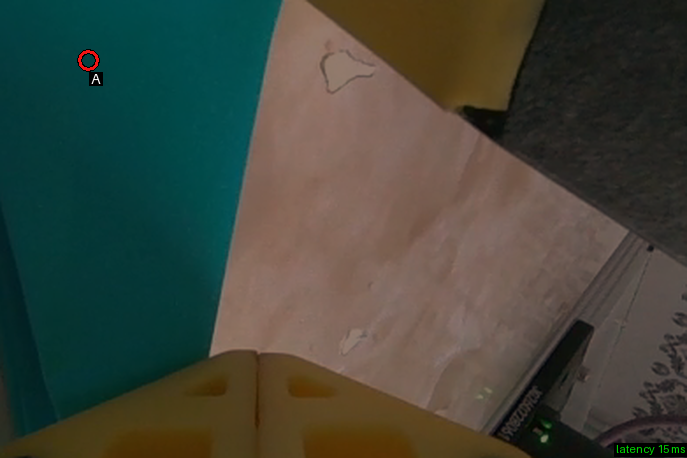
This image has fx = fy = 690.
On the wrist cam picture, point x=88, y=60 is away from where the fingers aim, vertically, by 4.7 centimeters up.
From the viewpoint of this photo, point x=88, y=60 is 7.2 centimeters away.
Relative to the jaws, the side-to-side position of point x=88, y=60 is 1.8 centimeters to the left.
